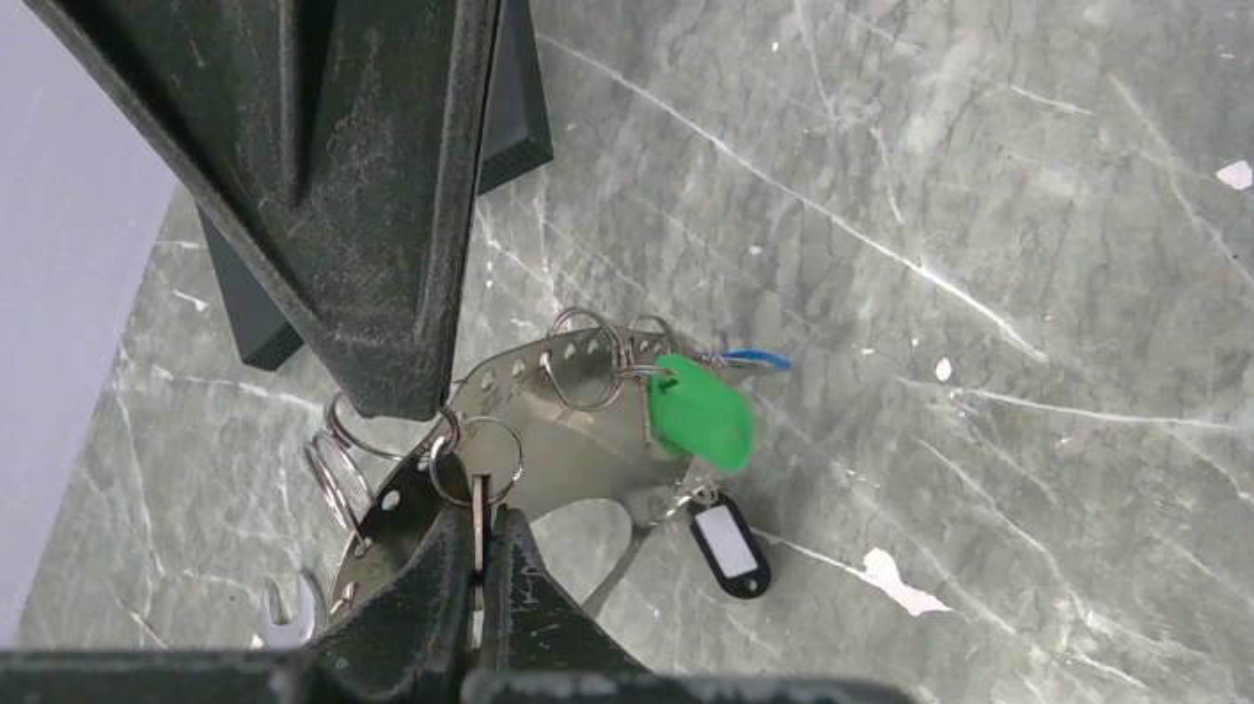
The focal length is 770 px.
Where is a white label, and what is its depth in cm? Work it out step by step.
Position in the image: (715, 522)
Endpoints: (711, 510), (741, 576)
Size in pixels = √((741 − 711)² + (576 − 510)²) = 72 px
Actual size ≈ 2.9 cm
Depth = focal length × actual size / size in pixels = 770 × 2.9 / 72 = 31.0 cm
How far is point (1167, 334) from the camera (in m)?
0.26
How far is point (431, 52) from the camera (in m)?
0.10
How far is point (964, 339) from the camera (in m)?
0.29
